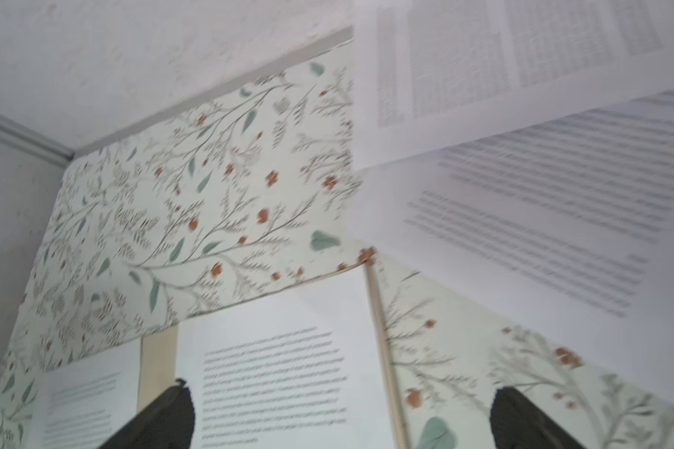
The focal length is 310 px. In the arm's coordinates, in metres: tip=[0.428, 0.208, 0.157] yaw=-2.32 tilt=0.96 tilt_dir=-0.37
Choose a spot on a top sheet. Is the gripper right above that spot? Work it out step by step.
Top sheet: at (497, 44)
Going straight down, the gripper lands at: (439, 384)
Offset right in the picture: about 0.079 m
Offset up in the picture: about 0.243 m
Picture right, in the arm's axes = (cos(yaw), sin(yaw)) = (cos(-2.32), sin(-2.32)) = (-0.681, -0.732)
Picture up, in the arm's axes = (-sin(yaw), cos(yaw)) = (0.732, -0.681)
Move = offset right * picture right + offset up * picture up = 0.079 * (-0.681, -0.732) + 0.243 * (0.732, -0.681) = (0.124, -0.223) m
Goal = tip + move = (0.428, 0.208) + (0.124, -0.223) = (0.552, -0.015) m
Length of the move = sqrt(0.124^2 + (-0.223)^2) = 0.255 m
Lined up (within 0.02 m)? 0.255 >= 0.02, so no
